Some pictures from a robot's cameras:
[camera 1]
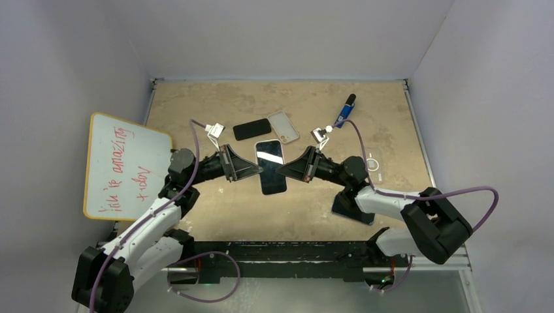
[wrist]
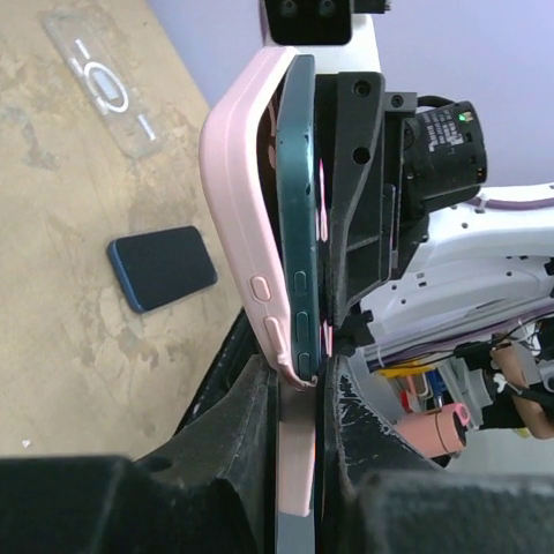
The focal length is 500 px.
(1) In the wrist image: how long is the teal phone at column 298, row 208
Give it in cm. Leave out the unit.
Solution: 8.0
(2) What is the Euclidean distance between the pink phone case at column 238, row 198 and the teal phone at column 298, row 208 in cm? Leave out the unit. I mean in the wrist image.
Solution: 1.2
